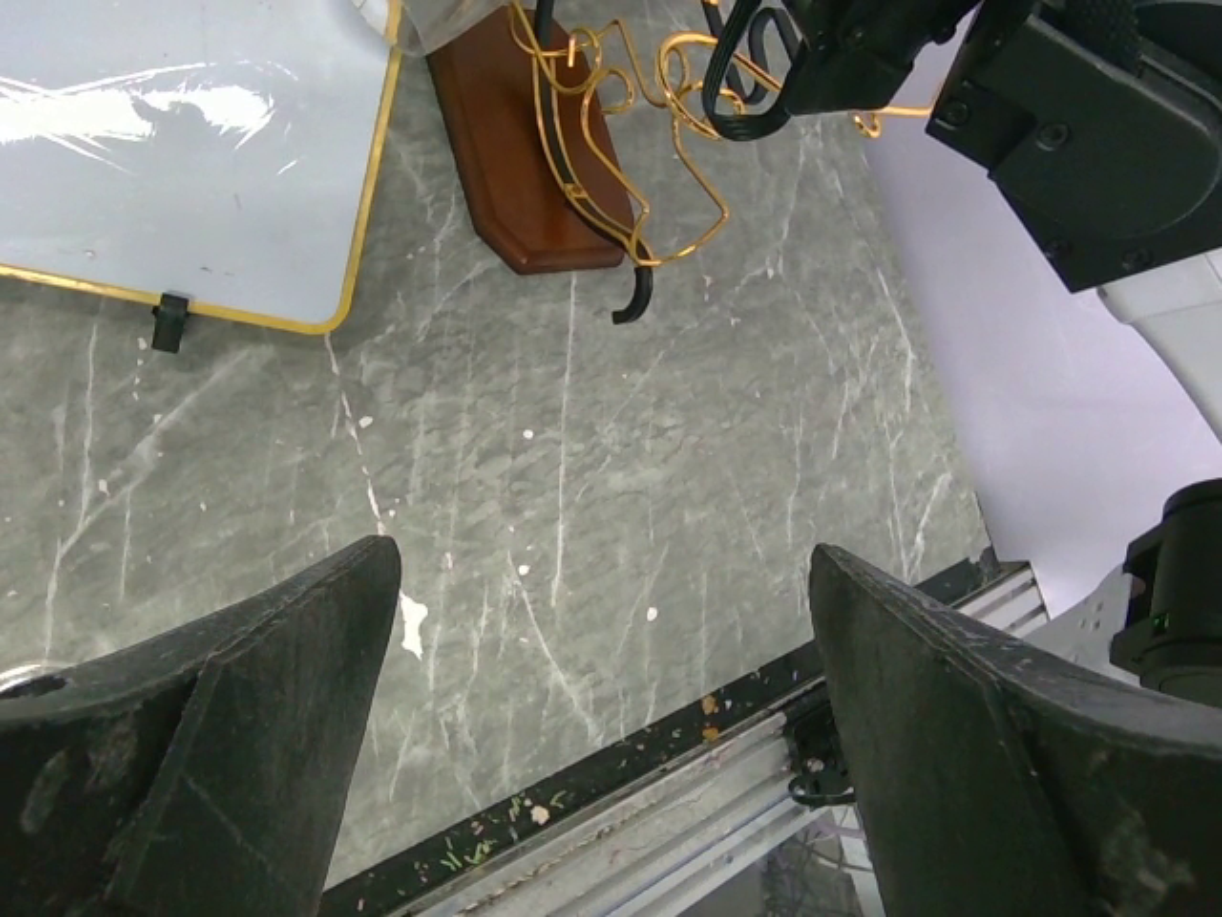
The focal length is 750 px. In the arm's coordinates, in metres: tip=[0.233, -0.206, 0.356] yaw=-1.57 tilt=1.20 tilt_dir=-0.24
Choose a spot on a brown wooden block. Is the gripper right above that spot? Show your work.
Brown wooden block: pixel (524, 218)
Spot straight below the gripper: (307, 625)
Error right in the image ≈ 0.113 m
Error up in the image ≈ 0.289 m
Image right, in the arm's axes = (cos(yaw), sin(yaw)) = (cos(-1.57), sin(-1.57)) = (0.001, -1.000)
Image up, in the arm's axes = (-sin(yaw), cos(yaw)) = (1.000, 0.001)
Move = error right · image right + error up · image up = 0.113 · (0.001, -1.000) + 0.289 · (1.000, 0.001) = (0.289, -0.113) m
Goal = tip + move = (0.233, -0.206) + (0.289, -0.113) = (0.522, -0.319) m
Distance to move = √(0.289² + (-0.113)²) = 0.310 m
Lined up (within 0.02 m)? 0.310 ≥ 0.02, so no
